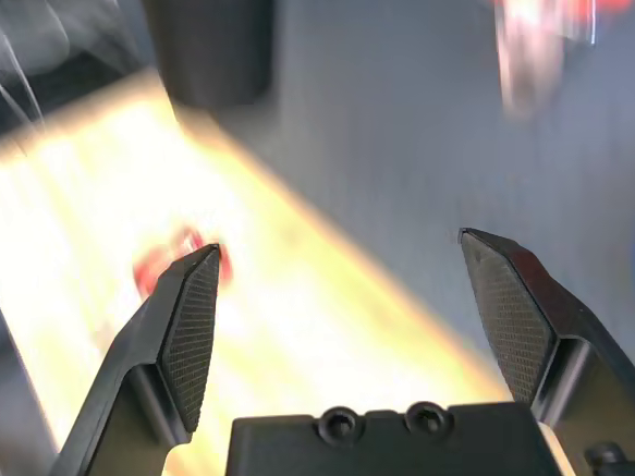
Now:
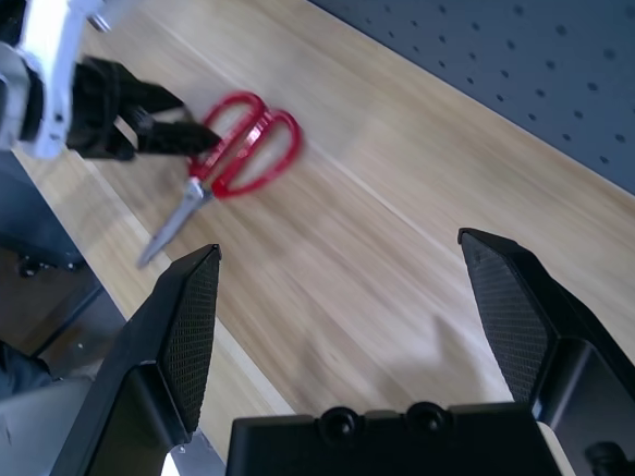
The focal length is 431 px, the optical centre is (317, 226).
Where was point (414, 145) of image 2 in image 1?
[323, 297]
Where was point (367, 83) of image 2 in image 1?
[295, 244]
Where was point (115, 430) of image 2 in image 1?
on the gripper
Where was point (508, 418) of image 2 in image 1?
on the gripper
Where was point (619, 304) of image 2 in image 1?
hidden
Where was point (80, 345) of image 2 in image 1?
out of view
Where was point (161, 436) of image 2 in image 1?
on the gripper
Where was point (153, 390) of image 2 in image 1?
on the gripper
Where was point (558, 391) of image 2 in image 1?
on the gripper
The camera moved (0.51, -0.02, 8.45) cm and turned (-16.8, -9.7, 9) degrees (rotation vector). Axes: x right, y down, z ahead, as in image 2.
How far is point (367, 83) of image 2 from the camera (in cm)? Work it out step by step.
Match in image 1: (295, 244)
Lens distortion: small
Without the rotation = (295, 244) rotated by (16.8, 9.7, -9) degrees = (362, 113)
Disparity in y = 113 - 83 = 30 px
Pixels from centre = 113 - 226 = -113 px
Depth = (focal length × move down - pixels from centre × move ahead) / disparity = (431 × (-0.02) - (-113) × 8.45) / 30 = (-8.62 - (-954.85)) / 30 = 946.23 / 30 = 31.5 cm
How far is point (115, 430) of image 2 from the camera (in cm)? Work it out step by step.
Match in image 1: it moves with the camera, so can't triangulate
Depth by eye ≈ 7.1 cm
